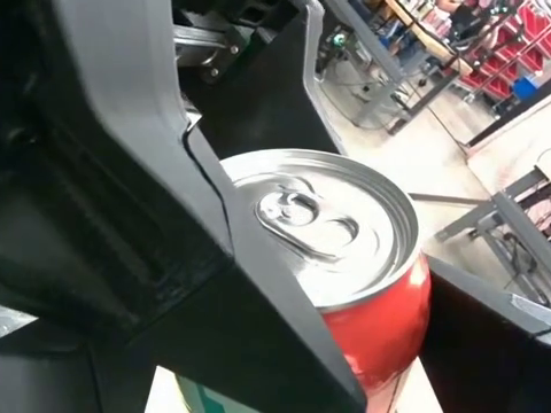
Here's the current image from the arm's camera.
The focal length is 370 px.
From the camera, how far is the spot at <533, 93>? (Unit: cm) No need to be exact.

383 centimeters or so.

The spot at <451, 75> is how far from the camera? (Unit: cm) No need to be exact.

Maybe 300 centimeters.

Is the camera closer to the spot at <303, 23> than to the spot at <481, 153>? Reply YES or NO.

YES

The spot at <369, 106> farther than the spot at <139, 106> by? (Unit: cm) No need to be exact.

Approximately 305 centimeters.

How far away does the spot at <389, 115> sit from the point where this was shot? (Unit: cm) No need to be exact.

That's 339 centimeters.

